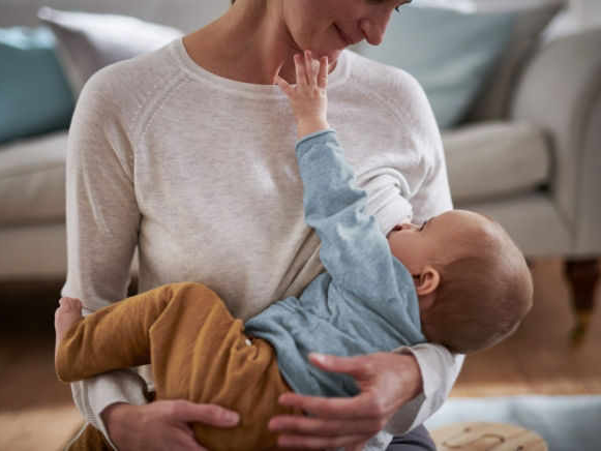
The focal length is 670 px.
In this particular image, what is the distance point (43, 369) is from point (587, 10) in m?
2.96

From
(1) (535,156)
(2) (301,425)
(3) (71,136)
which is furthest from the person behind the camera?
(1) (535,156)

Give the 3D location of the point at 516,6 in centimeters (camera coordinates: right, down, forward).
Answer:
(94, -95, 292)

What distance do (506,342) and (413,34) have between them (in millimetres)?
1162

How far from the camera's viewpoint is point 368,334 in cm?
92

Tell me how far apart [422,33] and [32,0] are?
5.71 feet

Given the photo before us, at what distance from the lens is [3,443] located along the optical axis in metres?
1.75

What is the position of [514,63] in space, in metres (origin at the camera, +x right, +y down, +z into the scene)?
(0.78, -0.59, 2.45)

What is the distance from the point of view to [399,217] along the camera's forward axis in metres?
1.00

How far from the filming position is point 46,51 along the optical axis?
2.57 m

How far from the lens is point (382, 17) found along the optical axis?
92 cm

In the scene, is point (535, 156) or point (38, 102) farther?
point (38, 102)

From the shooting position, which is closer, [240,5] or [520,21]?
[240,5]

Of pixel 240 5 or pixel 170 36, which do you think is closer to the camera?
pixel 240 5

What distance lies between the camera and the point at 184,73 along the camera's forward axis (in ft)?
3.21

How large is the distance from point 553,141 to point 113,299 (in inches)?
61.2

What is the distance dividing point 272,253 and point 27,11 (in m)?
2.49

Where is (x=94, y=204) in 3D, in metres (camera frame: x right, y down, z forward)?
(-0.29, -0.03, 0.95)

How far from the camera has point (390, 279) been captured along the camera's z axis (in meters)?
0.91

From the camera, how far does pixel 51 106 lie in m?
2.55

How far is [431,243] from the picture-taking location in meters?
0.96

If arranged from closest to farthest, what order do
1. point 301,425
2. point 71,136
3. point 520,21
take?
point 301,425 < point 71,136 < point 520,21

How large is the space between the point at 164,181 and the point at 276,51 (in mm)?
264
